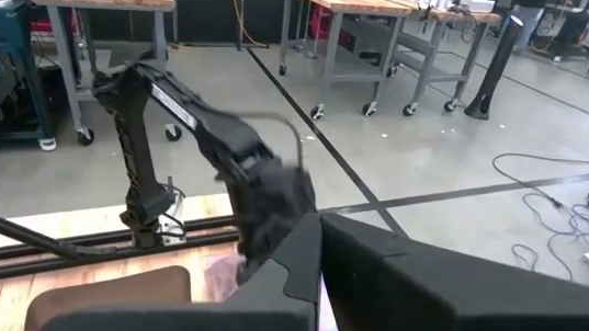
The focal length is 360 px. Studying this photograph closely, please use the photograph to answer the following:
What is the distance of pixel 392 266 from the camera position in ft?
0.200

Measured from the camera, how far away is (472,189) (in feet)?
8.606

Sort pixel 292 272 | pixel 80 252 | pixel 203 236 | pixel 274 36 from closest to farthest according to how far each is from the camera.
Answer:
1. pixel 292 272
2. pixel 80 252
3. pixel 203 236
4. pixel 274 36

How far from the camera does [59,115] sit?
271.8 cm

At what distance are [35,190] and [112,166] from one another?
0.440 meters

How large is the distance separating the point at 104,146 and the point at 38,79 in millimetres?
565

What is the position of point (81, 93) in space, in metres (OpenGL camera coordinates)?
(-1.431, 0.483, -2.337)

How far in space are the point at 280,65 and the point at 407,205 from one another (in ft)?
8.398

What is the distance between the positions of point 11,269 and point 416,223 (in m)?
2.022

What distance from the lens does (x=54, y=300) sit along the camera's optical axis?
1.418 feet

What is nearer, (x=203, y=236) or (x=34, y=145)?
(x=203, y=236)

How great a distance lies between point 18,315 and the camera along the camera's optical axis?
0.635 m

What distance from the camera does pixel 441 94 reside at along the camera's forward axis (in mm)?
4256

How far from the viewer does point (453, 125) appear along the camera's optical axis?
3.538 meters

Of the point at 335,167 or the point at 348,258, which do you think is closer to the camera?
the point at 348,258

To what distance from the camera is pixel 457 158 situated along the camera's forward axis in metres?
2.990

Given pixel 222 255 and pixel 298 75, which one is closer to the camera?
pixel 222 255

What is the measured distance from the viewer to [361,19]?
3541mm

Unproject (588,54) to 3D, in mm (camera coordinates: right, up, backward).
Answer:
(4762, 1806, -5839)

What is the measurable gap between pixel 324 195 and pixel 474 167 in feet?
4.532

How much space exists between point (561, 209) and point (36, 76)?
11.821 ft

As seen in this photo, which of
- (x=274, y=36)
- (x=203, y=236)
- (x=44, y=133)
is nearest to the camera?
(x=203, y=236)

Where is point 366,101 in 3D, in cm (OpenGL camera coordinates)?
(77.3, 68.7, -382.6)
